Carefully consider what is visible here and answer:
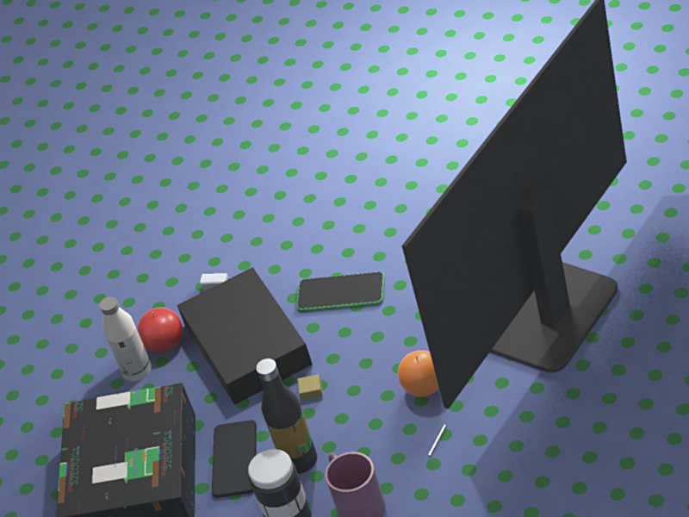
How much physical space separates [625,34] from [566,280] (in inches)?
25.43

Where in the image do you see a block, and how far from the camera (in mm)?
(310,387), 3164 mm

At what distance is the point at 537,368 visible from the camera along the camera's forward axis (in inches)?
122.55

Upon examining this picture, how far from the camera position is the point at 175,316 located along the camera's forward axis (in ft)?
10.79

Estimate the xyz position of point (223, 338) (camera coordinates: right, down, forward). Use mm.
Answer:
(-204, 134, 3233)

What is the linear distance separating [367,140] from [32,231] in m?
0.65

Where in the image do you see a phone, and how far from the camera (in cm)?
(232, 457), 310.8 cm

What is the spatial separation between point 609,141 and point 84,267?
3.240ft

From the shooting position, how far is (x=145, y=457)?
3043mm

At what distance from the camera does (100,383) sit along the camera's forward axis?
10.808 feet

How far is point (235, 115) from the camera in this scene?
3.72 metres

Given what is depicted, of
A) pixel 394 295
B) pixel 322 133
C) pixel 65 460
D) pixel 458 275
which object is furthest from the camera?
pixel 322 133

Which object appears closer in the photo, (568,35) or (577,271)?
(568,35)

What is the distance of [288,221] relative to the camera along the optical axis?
348.0cm

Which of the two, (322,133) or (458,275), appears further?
(322,133)

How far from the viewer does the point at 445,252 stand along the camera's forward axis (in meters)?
2.83

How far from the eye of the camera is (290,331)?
10.539ft

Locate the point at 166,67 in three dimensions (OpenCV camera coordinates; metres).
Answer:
(-0.358, -0.384, 3.863)

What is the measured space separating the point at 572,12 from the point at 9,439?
1.36 meters
